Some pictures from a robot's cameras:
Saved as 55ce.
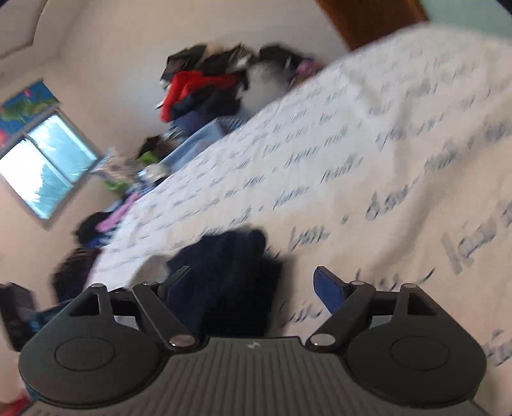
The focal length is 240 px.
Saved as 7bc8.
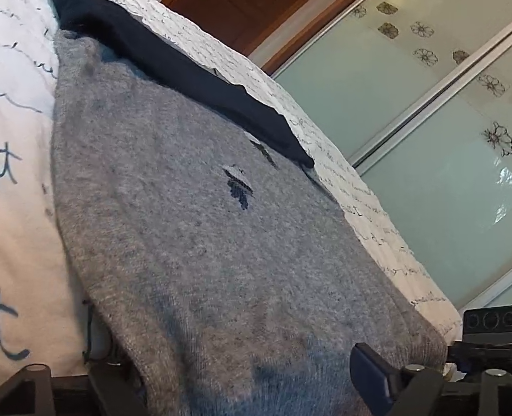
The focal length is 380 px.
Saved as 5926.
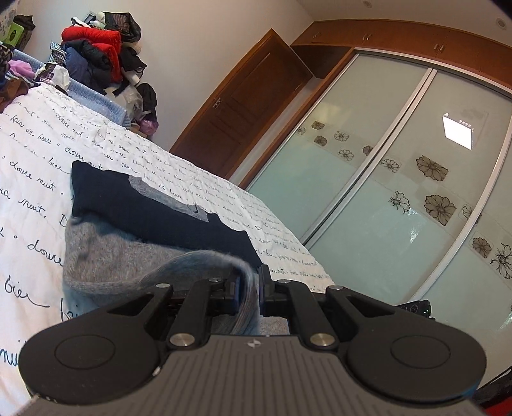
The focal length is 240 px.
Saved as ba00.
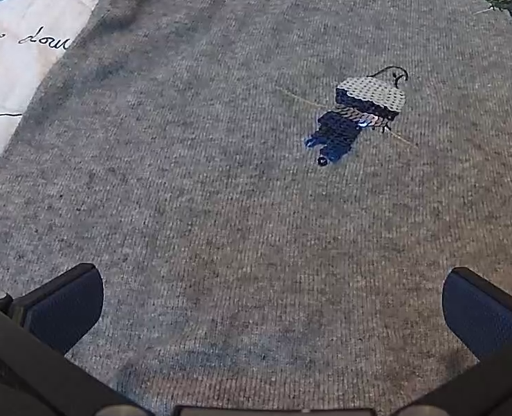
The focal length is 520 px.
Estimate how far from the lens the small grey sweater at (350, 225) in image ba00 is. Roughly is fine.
I'd say 210 millimetres.
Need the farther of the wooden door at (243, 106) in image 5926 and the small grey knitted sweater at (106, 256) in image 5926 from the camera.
The wooden door is the farther one.
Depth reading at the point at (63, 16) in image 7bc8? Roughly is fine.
Roughly 273 millimetres from the viewpoint.
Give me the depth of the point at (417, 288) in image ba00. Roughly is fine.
Roughly 189 millimetres from the viewpoint.
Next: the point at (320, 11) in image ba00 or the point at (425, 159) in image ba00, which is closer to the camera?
The point at (425, 159) in image ba00 is in front.
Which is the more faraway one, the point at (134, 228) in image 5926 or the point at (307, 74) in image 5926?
Probably the point at (307, 74) in image 5926.
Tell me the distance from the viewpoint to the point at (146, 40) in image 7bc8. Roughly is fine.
Close to 363 millimetres.
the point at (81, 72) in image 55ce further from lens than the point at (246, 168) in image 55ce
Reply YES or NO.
YES
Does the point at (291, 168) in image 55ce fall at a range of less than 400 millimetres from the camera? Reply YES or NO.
YES
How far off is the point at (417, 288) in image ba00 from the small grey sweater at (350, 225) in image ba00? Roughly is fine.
Estimated: 39 millimetres.
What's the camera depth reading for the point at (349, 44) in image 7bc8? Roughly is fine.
1684 millimetres from the camera.
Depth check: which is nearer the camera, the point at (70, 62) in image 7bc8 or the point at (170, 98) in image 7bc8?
The point at (70, 62) in image 7bc8 is the nearer one.
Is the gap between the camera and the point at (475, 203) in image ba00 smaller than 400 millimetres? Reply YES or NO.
YES
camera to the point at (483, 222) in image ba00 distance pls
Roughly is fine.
Around 204 millimetres.
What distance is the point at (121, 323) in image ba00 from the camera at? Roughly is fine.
About 185 millimetres.
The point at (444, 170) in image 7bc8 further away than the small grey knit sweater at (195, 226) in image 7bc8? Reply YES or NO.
YES
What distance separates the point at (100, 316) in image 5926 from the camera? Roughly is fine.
That's 62 millimetres.
